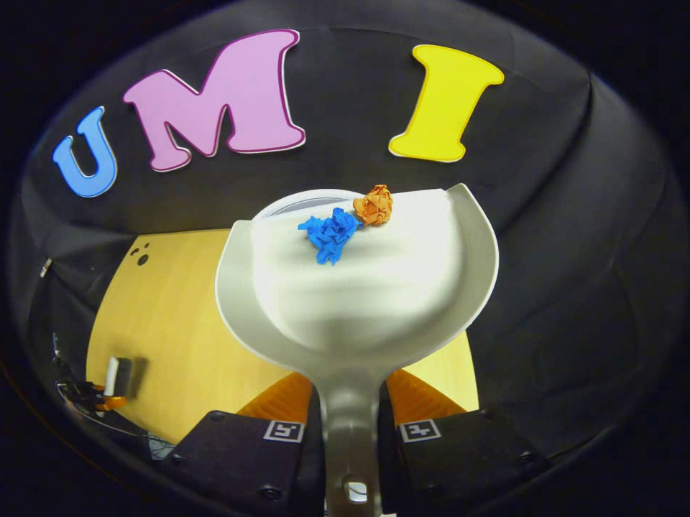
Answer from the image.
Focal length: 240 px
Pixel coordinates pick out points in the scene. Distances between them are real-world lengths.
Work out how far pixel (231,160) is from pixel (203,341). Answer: 400 millimeters
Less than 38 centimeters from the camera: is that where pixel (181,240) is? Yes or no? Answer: no
